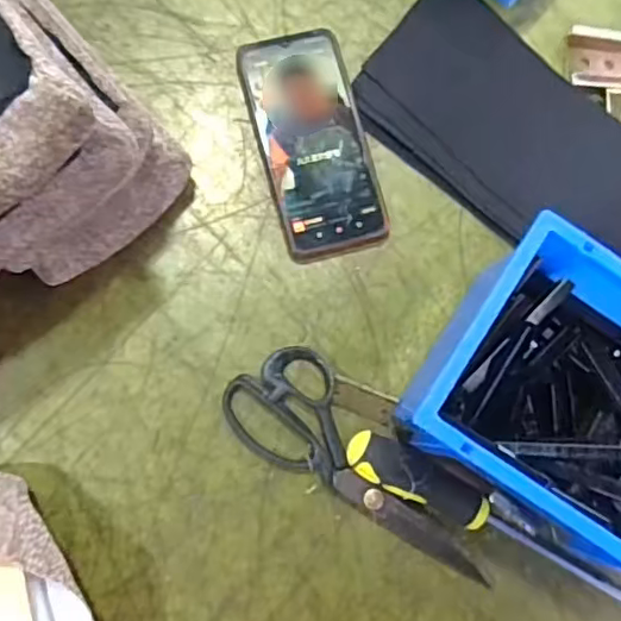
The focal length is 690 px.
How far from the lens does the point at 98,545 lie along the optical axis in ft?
1.528

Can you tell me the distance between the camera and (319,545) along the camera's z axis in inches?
19.01

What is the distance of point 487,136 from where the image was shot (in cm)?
54.2

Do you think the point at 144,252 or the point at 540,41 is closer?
the point at 144,252

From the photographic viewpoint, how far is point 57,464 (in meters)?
0.471

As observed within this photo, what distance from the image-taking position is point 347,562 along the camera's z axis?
19.03 inches

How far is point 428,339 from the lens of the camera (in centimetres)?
51.7

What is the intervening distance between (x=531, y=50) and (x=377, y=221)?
192 mm

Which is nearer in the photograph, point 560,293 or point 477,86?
point 560,293

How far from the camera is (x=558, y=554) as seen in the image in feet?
1.616

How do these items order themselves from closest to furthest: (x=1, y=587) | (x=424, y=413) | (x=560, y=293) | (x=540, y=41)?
(x=424, y=413) → (x=560, y=293) → (x=1, y=587) → (x=540, y=41)

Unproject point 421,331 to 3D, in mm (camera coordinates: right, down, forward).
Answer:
(83, 16, 518)

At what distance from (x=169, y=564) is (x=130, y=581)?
0.029 m

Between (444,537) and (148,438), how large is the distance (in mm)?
223

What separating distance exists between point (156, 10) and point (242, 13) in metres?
0.064

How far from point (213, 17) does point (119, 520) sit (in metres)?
0.377

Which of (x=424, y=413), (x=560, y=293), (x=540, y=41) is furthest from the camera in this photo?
(x=540, y=41)

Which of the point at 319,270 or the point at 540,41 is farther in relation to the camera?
the point at 540,41

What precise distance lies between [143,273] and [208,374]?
0.088m

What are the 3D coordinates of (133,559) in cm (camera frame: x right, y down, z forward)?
(-12.2, 17.3, 46.8)

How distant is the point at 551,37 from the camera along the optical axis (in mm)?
561

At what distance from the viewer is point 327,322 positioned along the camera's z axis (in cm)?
50.7

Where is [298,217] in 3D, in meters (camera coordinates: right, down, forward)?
(-0.009, -0.068, 0.506)
